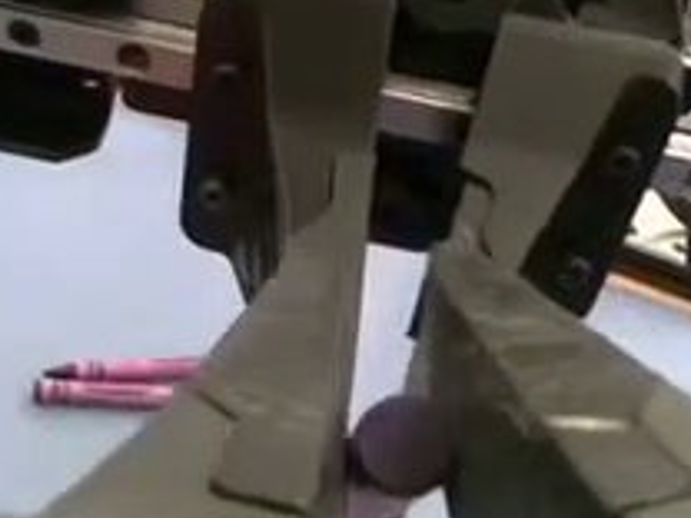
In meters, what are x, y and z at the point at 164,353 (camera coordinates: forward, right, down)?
(0.474, -0.079, 0.040)

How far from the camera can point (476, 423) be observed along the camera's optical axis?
3.49 inches

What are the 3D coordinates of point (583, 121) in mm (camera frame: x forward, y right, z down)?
(163, 35, -21)

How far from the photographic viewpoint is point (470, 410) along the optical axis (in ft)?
0.293

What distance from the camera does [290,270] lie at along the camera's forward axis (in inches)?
3.92

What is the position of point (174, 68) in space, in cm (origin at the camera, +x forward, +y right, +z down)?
(18.3, -3.0, -3.3)

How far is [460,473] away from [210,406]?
30mm

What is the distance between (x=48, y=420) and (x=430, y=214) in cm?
27.8

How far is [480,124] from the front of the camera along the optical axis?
164mm

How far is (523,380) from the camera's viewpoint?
7.8cm

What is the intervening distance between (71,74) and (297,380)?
0.143 metres

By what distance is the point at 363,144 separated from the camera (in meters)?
0.161

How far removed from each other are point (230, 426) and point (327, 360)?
0.47 inches

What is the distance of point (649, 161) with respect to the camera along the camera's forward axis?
16.9 centimetres

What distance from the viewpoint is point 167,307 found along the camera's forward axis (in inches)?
19.64

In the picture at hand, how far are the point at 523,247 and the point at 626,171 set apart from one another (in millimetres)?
22

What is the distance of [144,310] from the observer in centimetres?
49.2
